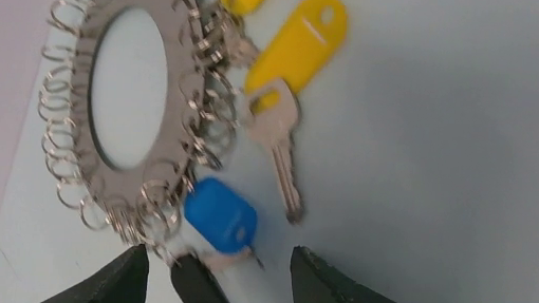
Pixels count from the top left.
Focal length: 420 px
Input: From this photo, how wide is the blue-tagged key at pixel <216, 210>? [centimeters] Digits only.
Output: 2.4
